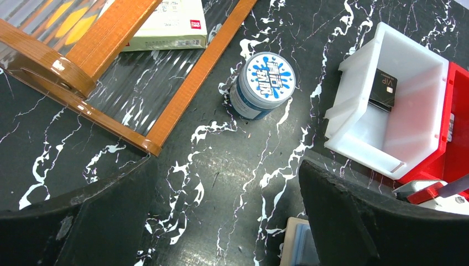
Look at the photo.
- To place the orange wooden rack at (83, 52) at the holder at (295, 244), which direction across the image would it travel, left or right? Format: JSON
- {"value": "right"}
- Which sideways direction should the gripper take to stay clear of the round blue tin at (261, 88)? Format: JSON
- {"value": "left"}
- Relative to the white bin at (383, 89), tell me if the orange wooden rack at (83, 52) is right or left in the image. Format: JSON
- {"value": "left"}
- Which way does the white bin at (383, 89) need to move relative to the camera to reach the orange wooden rack at (83, 52), farther or closer? Format: JSON
- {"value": "closer"}
- Seen from the camera, does the orange wooden rack at (83, 52) have to move closer or farther to get over to the round blue tin at (261, 88)? Format: JSON
- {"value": "farther"}
- The holder at (295, 244) is fixed in place. Closer to the camera or farther from it: which way does the orange wooden rack at (83, 52) have to go to reach it? Format: JSON
- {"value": "farther"}
